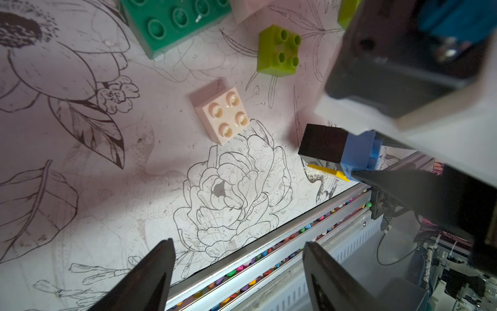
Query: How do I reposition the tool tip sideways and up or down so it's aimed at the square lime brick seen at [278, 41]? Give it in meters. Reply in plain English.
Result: 0.031 metres to the right and 0.100 metres up, roughly.
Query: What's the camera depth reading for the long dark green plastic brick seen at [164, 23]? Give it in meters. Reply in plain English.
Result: Looks like 0.102 metres.
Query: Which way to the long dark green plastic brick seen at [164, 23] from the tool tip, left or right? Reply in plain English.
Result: That's left.
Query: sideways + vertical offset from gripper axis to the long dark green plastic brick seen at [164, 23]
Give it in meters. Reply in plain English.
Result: The in-plane displacement from the gripper axis to the long dark green plastic brick seen at [164, 23] amounts to 0.044 metres to the left and 0.105 metres up.
